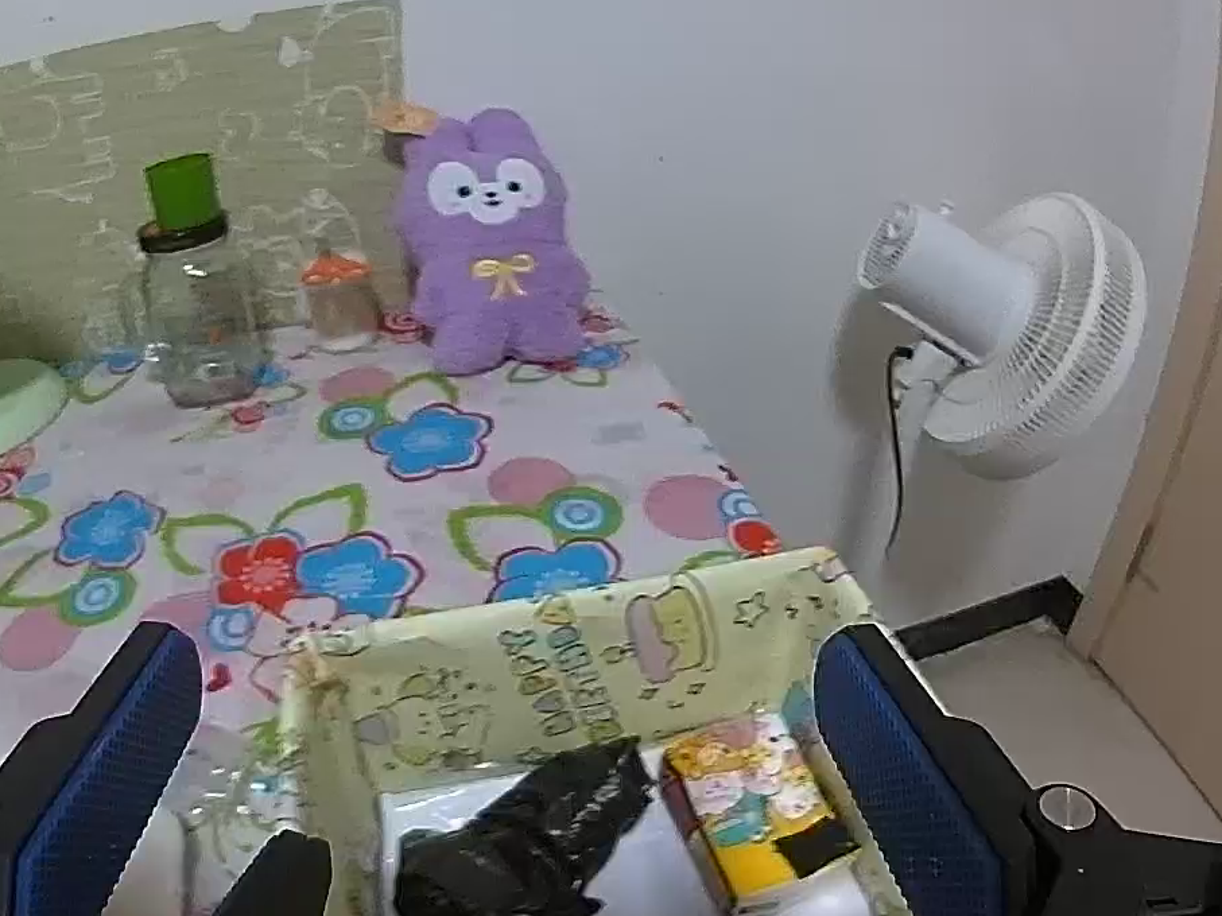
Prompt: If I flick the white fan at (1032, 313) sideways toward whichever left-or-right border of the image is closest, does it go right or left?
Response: Right

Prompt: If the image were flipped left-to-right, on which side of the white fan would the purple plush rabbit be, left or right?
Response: Right

